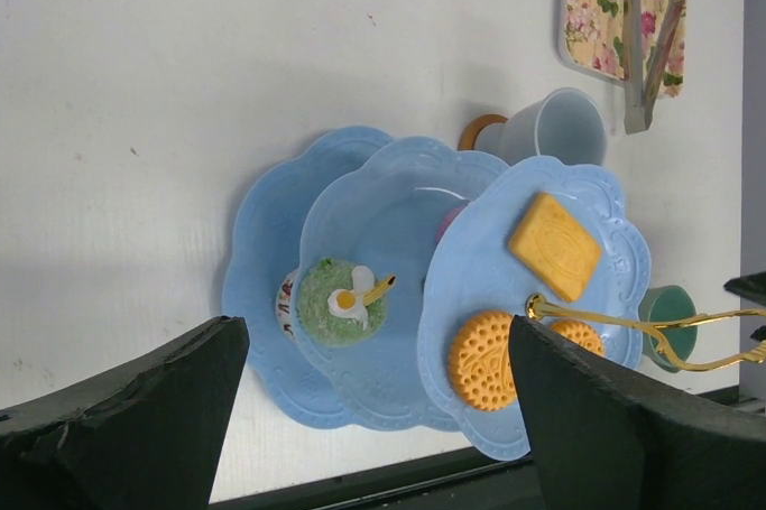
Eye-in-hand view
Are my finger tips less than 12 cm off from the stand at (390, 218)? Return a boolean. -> false
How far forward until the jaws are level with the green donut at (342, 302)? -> 8.3 cm
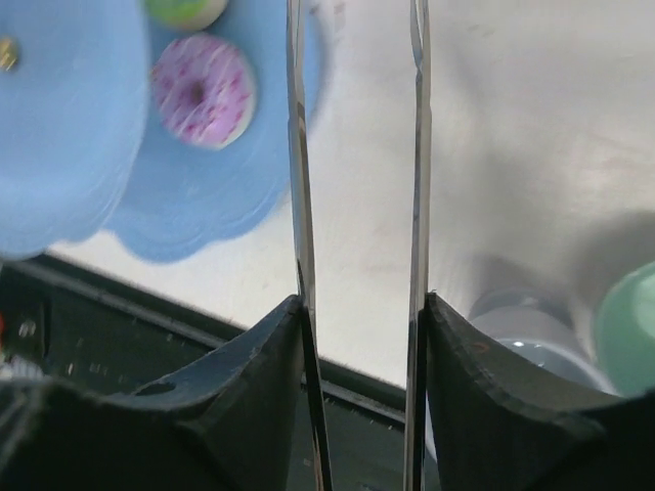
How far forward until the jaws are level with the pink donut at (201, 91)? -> 16.3 cm
